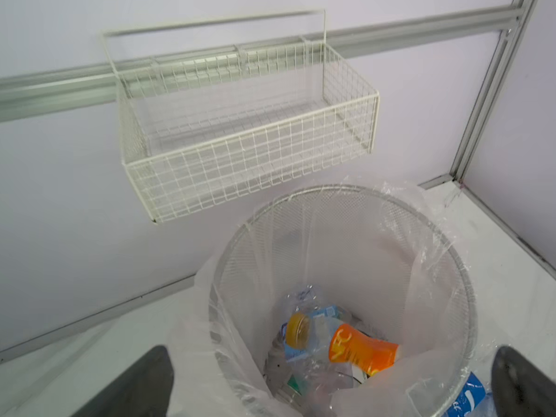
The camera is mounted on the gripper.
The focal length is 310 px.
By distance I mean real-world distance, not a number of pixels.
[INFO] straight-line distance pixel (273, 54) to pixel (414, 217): 28.1 centimetres
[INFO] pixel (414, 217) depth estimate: 36.0 centimetres
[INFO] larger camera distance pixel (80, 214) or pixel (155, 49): pixel (80, 214)
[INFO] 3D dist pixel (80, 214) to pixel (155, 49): 25.7 centimetres
